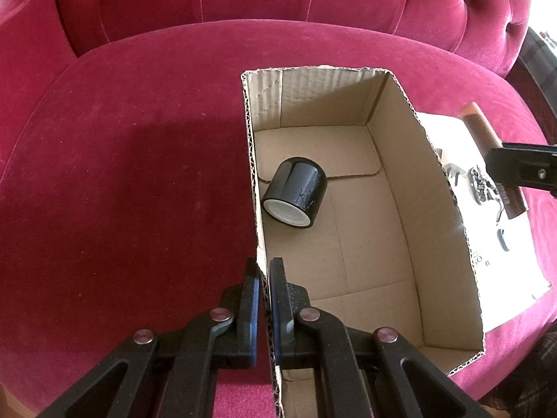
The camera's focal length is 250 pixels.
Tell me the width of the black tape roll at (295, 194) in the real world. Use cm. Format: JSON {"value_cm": 3.7}
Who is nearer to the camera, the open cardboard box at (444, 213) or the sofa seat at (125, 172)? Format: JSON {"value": "open cardboard box"}
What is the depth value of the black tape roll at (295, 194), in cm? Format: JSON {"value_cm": 15.4}
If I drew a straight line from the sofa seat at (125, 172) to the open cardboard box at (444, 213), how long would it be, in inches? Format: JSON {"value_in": 9.7}
